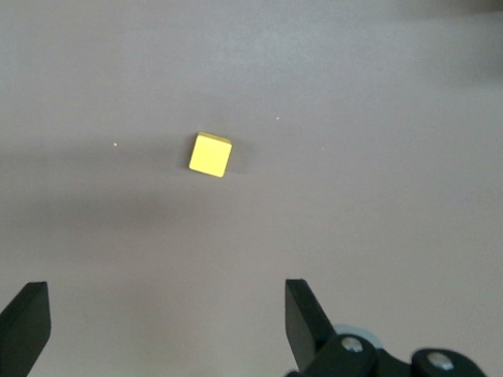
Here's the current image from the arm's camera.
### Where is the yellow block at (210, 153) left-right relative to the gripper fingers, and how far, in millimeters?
Seen from the wrist camera, the yellow block at (210, 153) is offset from the fingertips by 37 millimeters right.

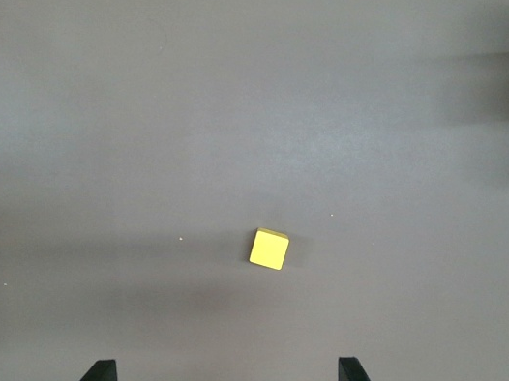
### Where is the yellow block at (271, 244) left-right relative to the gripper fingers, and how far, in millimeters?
Seen from the wrist camera, the yellow block at (271, 244) is offset from the fingertips by 42 millimeters right.

